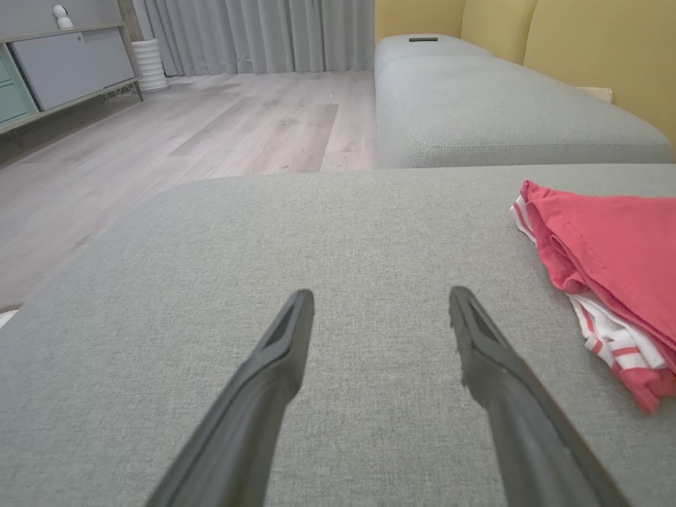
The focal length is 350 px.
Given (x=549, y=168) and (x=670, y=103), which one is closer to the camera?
(x=549, y=168)

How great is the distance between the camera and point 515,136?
611 mm

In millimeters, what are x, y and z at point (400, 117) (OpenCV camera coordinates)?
(147, -318, 806)

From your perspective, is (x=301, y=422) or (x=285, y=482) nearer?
(x=285, y=482)

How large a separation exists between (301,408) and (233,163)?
4.904 ft

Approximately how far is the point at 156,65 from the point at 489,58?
2.734 m

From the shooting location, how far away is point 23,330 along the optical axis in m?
0.275

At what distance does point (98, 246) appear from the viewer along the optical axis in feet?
1.205

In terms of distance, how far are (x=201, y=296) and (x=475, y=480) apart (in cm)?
21.4

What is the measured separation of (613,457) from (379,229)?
0.225m

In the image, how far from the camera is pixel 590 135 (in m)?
0.597

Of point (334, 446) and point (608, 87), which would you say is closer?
point (334, 446)

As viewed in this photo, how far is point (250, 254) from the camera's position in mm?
301

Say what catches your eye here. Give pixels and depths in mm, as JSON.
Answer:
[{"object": "jersey", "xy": [669, 282], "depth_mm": 180}]

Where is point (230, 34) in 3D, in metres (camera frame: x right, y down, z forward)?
(-1.014, -2.092, 3.441)

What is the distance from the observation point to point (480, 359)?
0.074 metres

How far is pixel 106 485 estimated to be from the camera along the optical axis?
169mm

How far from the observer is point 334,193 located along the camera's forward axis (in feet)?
1.277
